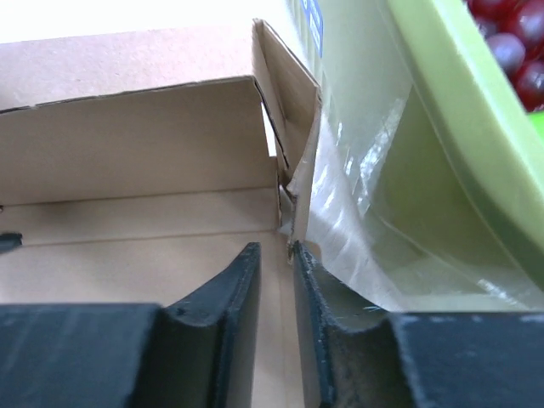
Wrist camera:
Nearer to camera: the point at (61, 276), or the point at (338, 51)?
the point at (338, 51)
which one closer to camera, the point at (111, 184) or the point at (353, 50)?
the point at (353, 50)
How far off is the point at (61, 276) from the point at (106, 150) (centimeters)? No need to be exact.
11 cm
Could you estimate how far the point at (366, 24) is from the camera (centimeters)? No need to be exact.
10 cm
